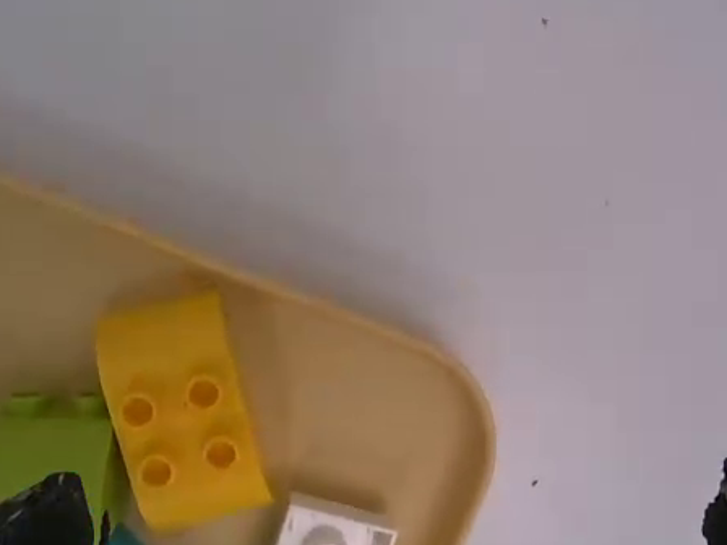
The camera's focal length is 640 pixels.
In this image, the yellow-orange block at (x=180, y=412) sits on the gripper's left.
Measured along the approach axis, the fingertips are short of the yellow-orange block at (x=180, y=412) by 59mm.
